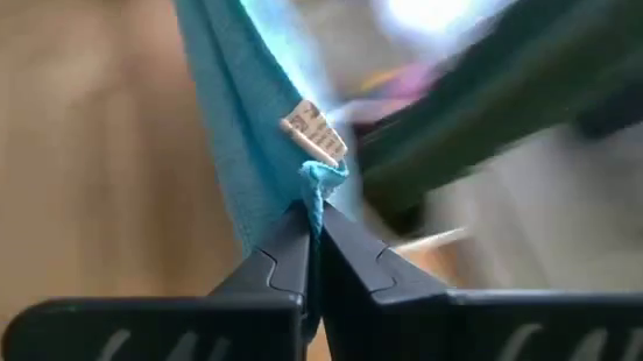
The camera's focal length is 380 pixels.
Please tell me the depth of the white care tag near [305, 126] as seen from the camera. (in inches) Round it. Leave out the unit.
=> 4
